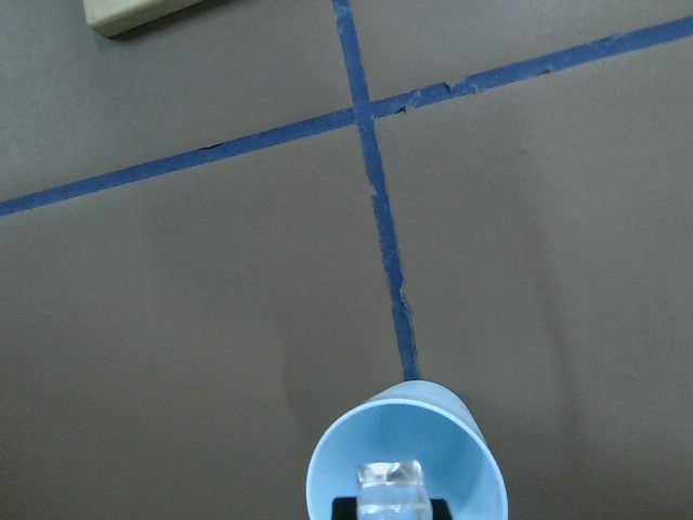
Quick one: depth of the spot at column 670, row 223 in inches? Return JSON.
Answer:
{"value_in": 9.6}
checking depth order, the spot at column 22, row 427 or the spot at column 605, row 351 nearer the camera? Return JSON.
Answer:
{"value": "spot at column 605, row 351"}
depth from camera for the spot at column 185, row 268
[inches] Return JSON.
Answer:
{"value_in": 12.1}
